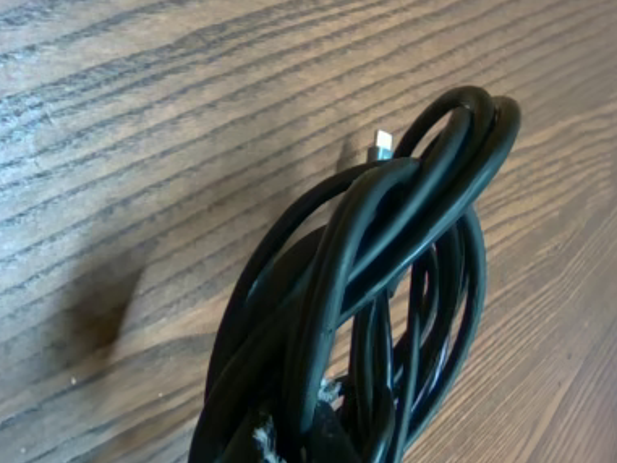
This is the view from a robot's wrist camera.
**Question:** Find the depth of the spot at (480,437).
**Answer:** 27.3 cm.

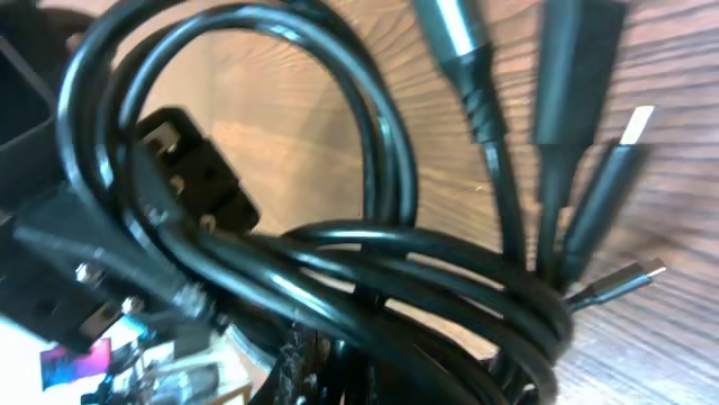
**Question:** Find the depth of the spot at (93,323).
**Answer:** 15.1 cm.

